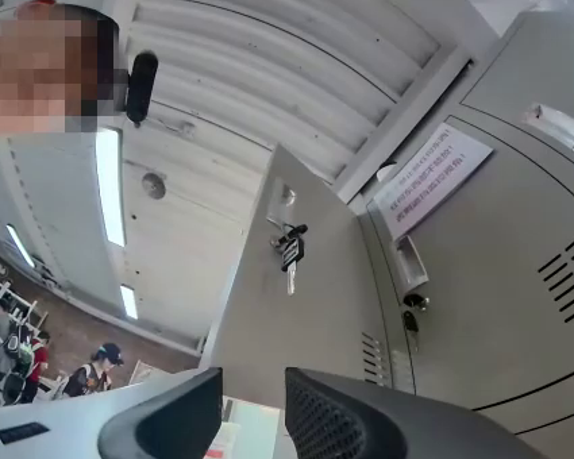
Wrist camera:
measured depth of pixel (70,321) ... 2.62 metres
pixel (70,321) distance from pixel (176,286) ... 3.19 metres
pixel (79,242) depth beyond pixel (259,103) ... 0.84 metres
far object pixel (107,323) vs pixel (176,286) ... pixel (107,323)
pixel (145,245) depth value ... 2.09 metres
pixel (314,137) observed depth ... 1.38 metres
